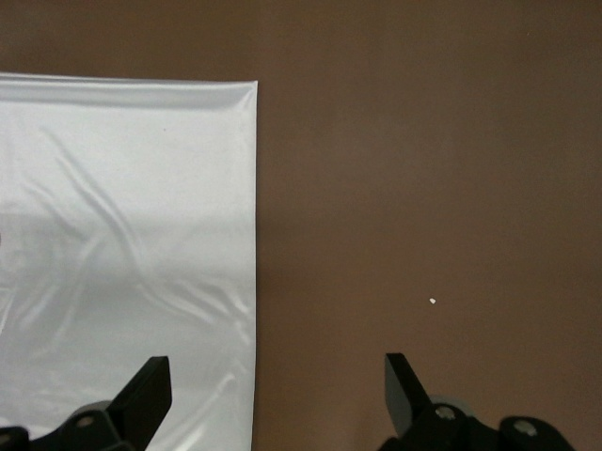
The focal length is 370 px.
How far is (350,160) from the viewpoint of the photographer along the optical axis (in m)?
0.587

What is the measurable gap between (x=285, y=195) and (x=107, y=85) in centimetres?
32.7

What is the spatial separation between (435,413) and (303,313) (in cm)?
52.2

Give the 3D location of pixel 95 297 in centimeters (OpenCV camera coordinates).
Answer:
(-35.0, 11.9, 60.9)

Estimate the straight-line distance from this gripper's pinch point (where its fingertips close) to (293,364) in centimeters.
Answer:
49.6

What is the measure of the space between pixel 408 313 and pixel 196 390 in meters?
0.391

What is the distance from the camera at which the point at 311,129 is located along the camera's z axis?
58.0 cm

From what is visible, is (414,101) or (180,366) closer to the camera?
(414,101)

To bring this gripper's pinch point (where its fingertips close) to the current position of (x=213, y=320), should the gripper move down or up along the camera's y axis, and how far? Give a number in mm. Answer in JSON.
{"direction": "down", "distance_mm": 99}

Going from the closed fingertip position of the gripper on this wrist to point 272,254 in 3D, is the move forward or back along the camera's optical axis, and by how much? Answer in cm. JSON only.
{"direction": "forward", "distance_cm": 44.0}

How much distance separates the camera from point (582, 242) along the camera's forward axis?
0.606 metres

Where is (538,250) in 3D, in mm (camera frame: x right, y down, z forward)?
(396, 39, 607)

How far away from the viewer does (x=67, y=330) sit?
0.615 metres

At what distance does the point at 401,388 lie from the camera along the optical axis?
123 millimetres

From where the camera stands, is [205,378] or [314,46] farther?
[205,378]

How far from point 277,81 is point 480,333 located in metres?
0.542

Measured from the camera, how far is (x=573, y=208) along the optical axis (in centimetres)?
59.9

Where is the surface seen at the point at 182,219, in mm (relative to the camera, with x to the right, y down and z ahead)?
(-198, -12, 595)

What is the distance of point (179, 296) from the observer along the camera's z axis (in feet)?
2.001

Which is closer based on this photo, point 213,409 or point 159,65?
point 159,65

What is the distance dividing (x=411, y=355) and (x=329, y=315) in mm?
161

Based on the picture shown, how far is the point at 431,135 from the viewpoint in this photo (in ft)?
1.914

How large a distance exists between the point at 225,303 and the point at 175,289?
8.7 centimetres

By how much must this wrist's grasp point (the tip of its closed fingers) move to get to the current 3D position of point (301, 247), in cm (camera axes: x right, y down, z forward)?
(0.8, -2.6, 43.9)

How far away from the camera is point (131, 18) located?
0.557 meters
